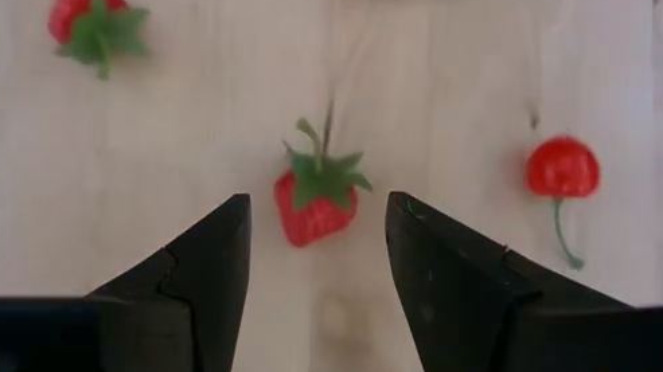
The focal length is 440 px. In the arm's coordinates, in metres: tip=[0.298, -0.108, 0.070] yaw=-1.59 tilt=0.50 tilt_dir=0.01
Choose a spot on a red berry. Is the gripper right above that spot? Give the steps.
Red berry: pixel (323, 218)
Where the gripper would land: (299, 213)
Gap right in the picture ≈ 0.008 m
Gap up in the picture ≈ -0.002 m
Picture right, in the arm's axes = (cos(yaw), sin(yaw)) = (cos(-1.59), sin(-1.59)) = (-0.019, -1.000)
Picture up, in the arm's axes = (-sin(yaw), cos(yaw)) = (1.000, -0.019)
Move = gap right × picture right + gap up × picture up = 0.008 × (-0.019, -1.000) + (-0.002) × (1.000, -0.019) = (-0.002, -0.008) m
Goal = tip + move = (0.298, -0.108) + (-0.002, -0.008) = (0.296, -0.116) m
Distance to move = √((-0.002)² + (-0.008)²) = 0.008 m
Lined up (within 0.02 m)? 0.008 < 0.02, so yes
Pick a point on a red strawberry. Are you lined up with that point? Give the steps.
Red strawberry: pixel (96, 23)
Where the gripper would land: (299, 213)
Gap right in the picture ≈ -0.079 m
Gap up in the picture ≈ 0.074 m
Picture right, in the arm's axes = (cos(yaw), sin(yaw)) = (cos(-1.59), sin(-1.59)) = (-0.019, -1.000)
Picture up, in the arm's axes = (-sin(yaw), cos(yaw)) = (1.000, -0.019)
Move = gap right × picture right + gap up × picture up = -0.079 × (-0.019, -1.000) + 0.074 × (1.000, -0.019) = (0.076, 0.078) m
Goal = tip + move = (0.298, -0.108) + (0.076, 0.078) = (0.374, -0.030) m
Distance to move = √(0.076² + 0.078²) = 0.109 m
Lined up (within 0.02 m)? 0.109 ≥ 0.02, so no
